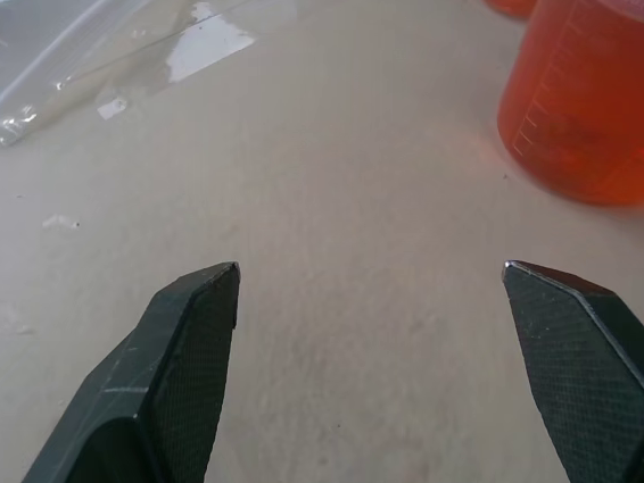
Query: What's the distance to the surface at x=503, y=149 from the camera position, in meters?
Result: 0.196
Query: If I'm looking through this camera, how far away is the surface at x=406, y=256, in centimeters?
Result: 16.5
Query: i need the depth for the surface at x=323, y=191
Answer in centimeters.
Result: 18.3
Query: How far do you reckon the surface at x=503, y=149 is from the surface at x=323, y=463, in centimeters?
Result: 14.9
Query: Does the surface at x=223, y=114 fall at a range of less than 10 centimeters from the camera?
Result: No.
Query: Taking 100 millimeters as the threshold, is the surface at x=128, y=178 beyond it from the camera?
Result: Yes.
